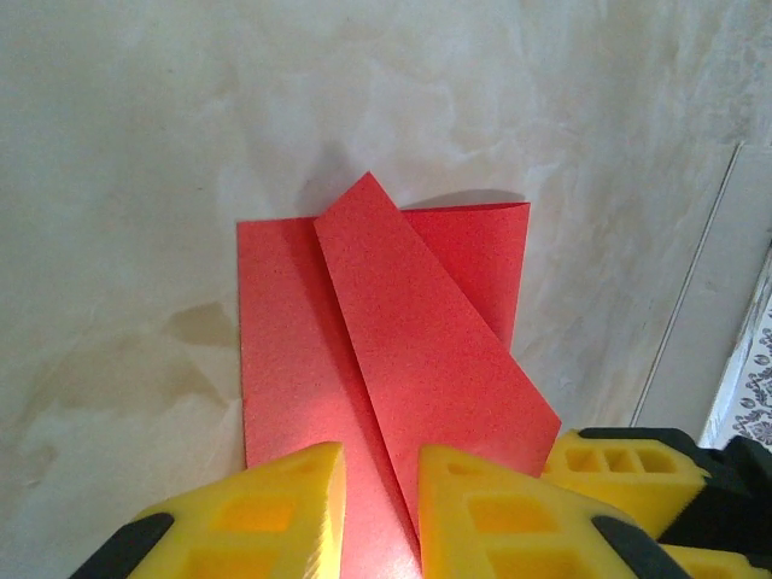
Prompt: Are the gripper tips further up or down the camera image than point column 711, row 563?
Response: In the camera image, the gripper tips appear further up.

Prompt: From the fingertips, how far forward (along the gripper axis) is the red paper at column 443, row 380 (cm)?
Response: The forward distance from the fingertips along the gripper's pointing direction to the red paper at column 443, row 380 is 2.3 centimetres.

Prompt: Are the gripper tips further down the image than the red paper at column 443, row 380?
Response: Yes.

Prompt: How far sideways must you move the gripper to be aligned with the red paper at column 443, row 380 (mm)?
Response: Measured left/right from the fingertips, the red paper at column 443, row 380 sits 14 millimetres to the right.

